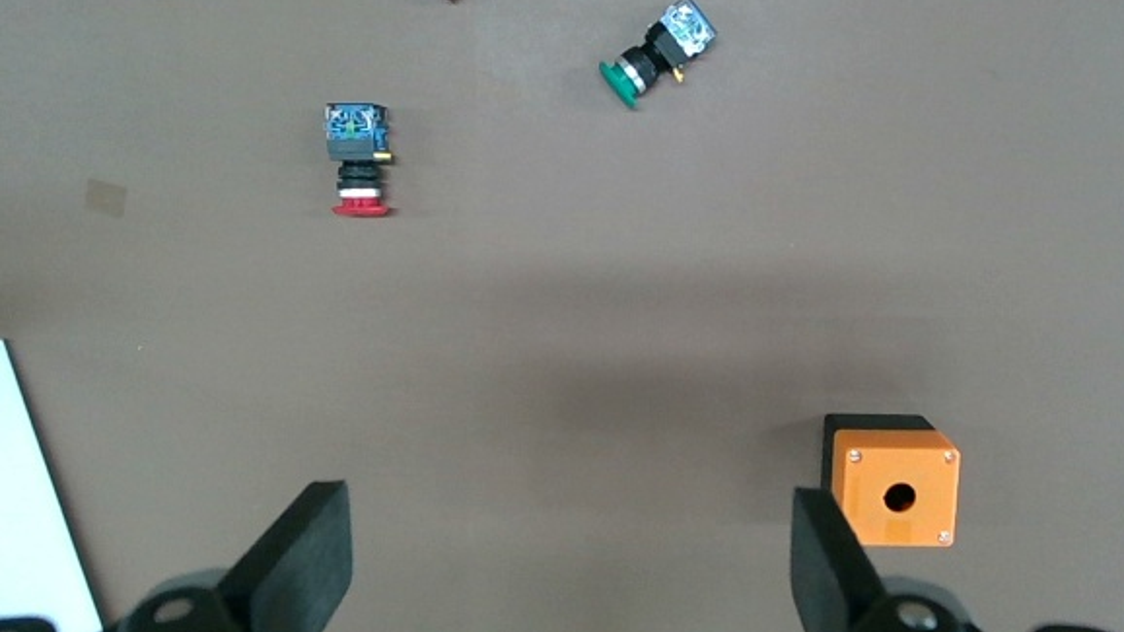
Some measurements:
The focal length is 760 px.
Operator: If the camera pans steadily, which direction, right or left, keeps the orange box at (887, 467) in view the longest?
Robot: right
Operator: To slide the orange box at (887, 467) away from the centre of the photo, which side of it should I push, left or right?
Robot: left
